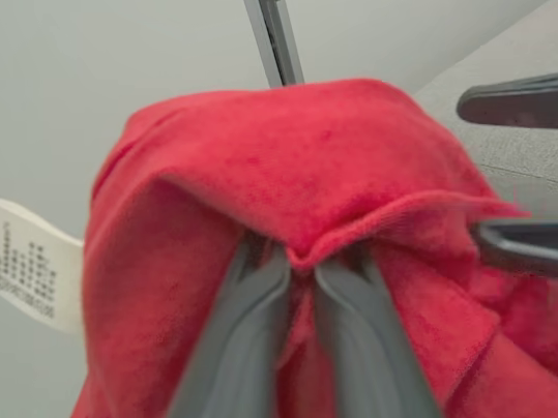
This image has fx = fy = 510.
Pixel <262, 207> is at a depth of 3 inches.
Pixel <60, 18> sits 23 inches from the camera.
The photo places pixel <338, 154> at a depth of 4 inches.
The depth at pixel <233, 5> is 28 inches.
Relative to the camera, pixel <32, 195> sits at a depth of 24 inches.
Pixel <494, 243> has a depth from the camera of 4 inches.
